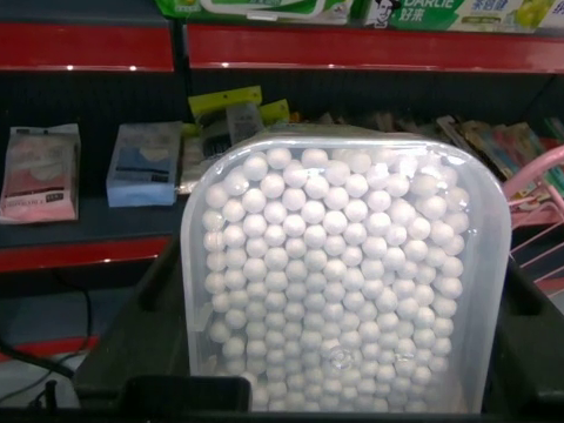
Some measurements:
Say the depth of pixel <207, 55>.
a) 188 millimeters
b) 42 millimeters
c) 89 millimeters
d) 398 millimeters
d
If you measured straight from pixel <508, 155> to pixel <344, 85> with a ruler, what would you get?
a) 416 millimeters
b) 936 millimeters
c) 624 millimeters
a
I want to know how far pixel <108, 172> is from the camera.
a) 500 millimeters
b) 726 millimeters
b
